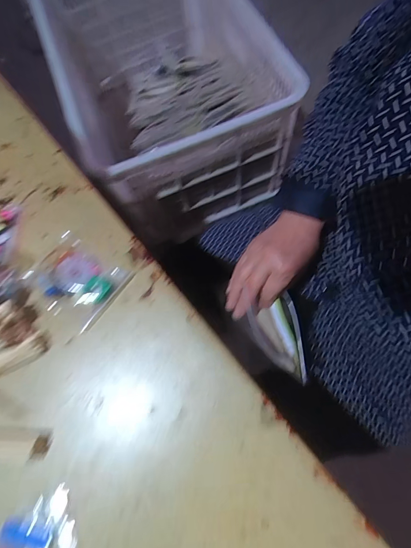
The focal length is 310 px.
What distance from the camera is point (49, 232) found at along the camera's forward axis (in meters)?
0.382

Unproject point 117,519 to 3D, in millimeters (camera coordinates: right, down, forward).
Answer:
(-79, 219, 296)

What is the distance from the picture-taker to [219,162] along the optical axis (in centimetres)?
61.5

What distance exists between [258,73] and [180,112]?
0.195 metres

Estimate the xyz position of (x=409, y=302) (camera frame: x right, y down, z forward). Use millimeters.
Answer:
(160, 21, 244)

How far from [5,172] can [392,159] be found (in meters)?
0.465

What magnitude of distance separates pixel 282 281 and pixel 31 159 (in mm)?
379

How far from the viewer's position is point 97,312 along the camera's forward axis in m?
0.344

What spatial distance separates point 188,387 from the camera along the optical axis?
0.322 metres

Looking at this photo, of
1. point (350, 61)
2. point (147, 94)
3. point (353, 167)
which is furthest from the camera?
point (147, 94)

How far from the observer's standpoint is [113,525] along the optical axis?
0.295 meters

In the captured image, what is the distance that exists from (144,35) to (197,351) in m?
1.019

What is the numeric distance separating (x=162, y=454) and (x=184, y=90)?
2.694 feet

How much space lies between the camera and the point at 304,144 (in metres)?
0.385

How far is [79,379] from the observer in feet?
1.097

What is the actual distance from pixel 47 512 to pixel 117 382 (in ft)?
0.400

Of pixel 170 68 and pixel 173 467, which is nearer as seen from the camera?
pixel 173 467

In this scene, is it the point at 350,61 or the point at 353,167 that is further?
the point at 350,61

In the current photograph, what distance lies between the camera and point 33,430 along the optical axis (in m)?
0.322

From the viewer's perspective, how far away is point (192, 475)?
0.996ft

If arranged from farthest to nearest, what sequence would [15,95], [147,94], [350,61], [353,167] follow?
[147,94], [15,95], [350,61], [353,167]

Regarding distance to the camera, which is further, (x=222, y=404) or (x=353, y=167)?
(x=222, y=404)

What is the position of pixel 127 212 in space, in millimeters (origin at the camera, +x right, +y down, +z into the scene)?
(-165, -132, 652)
